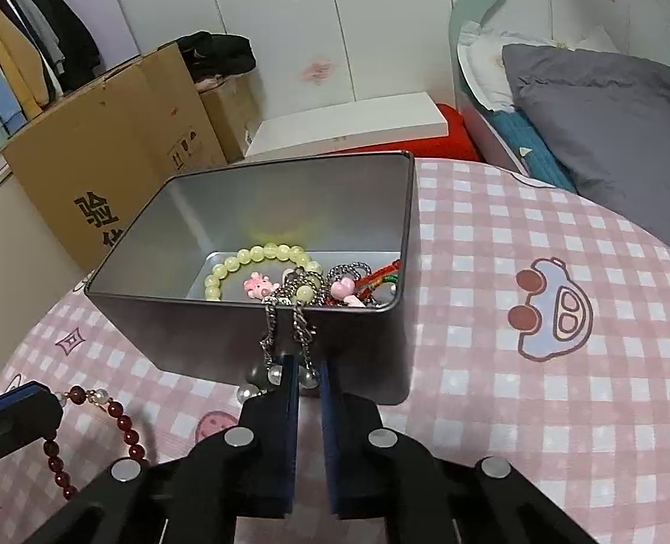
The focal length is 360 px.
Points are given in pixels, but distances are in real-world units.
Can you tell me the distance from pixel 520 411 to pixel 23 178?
1048mm

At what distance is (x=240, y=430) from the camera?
0.255ft

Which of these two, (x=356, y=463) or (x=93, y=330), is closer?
(x=356, y=463)

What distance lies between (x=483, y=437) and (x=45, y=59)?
52.80 inches

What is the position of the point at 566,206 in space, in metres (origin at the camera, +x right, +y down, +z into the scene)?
(0.160, -0.045, 0.213)

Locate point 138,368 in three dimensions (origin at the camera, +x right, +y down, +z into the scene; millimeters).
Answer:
(-114, 57, 188)

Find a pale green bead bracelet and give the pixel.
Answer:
(249, 261)

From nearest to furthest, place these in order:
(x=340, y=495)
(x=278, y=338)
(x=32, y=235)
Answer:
(x=340, y=495)
(x=278, y=338)
(x=32, y=235)

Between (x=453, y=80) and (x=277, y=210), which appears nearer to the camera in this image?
(x=277, y=210)

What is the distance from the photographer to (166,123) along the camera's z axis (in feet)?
2.320

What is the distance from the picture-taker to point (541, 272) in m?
0.181

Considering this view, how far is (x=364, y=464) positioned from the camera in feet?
0.243

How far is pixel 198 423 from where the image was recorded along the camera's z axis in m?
0.159

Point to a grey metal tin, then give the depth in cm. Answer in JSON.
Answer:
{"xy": [355, 222], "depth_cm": 19.9}

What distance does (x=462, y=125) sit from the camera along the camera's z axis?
113.1 centimetres

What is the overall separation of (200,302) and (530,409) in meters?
0.139

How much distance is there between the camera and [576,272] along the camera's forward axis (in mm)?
176

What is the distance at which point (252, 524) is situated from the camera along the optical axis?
0.121 meters

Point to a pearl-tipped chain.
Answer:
[302,347]

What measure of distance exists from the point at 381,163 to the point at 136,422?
0.599 ft

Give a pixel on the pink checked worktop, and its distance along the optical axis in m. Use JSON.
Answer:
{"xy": [574, 423], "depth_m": 0.122}
